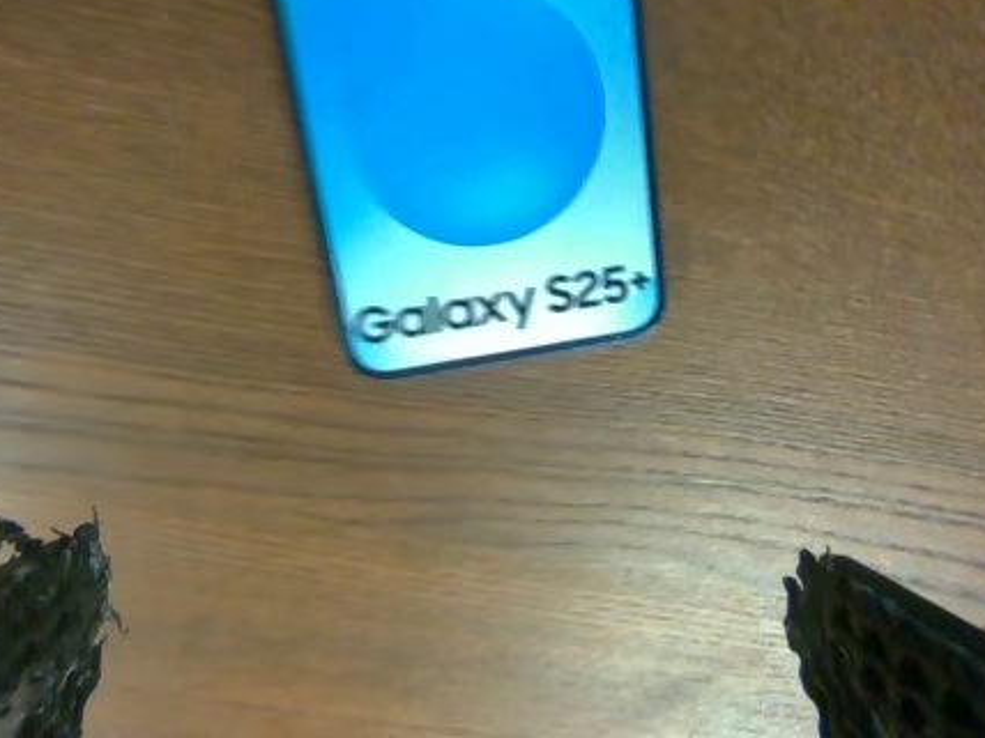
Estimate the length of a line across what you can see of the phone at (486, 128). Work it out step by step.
Real size ~ 7.5 cm
Endpoints: (303, 145), (645, 114)
Size in the image = sqrt((645 - 303)**2 + (145 - 114)**2) = 343 px
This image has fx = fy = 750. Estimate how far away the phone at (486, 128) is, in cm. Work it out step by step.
Depth = focal length * real size / size in the image = 750 * 7.5 / 343 = 16.4 cm
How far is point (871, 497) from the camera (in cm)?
20.4
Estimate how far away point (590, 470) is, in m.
0.197
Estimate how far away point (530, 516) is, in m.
0.199
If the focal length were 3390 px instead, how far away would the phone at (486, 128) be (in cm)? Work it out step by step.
Depth = focal length * real size / size in the image = 3390 * 7.5 / 343 = 74.1 cm
